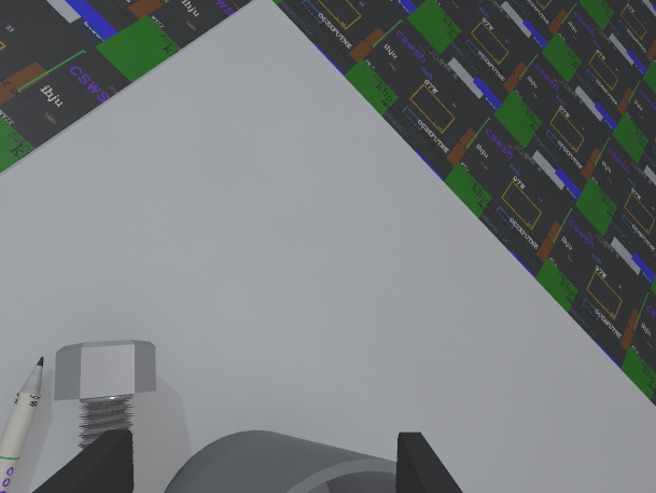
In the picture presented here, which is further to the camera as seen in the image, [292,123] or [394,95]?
[394,95]

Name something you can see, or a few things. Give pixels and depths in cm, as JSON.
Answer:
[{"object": "bolt", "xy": [105, 382], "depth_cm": 17.7}]

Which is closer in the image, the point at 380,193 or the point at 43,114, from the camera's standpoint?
the point at 380,193

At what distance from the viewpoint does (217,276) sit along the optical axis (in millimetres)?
236

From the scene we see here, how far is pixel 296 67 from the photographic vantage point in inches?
11.29

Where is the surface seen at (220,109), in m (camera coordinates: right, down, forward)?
(-0.057, -0.072, 0.259)

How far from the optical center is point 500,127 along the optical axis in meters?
1.314

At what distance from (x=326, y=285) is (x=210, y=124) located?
0.339ft

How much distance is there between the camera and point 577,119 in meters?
1.468

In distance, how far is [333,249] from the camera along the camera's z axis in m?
0.266

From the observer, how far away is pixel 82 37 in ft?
2.954

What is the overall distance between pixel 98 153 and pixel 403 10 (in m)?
1.228

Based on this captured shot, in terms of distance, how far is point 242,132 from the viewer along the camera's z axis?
26.1 centimetres

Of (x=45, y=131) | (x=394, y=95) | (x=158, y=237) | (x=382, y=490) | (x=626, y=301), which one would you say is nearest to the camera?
(x=382, y=490)

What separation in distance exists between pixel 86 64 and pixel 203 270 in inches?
32.74

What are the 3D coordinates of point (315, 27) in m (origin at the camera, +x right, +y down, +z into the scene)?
(-0.030, -0.505, 1.135)

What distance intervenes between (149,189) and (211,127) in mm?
47

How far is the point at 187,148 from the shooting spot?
246mm
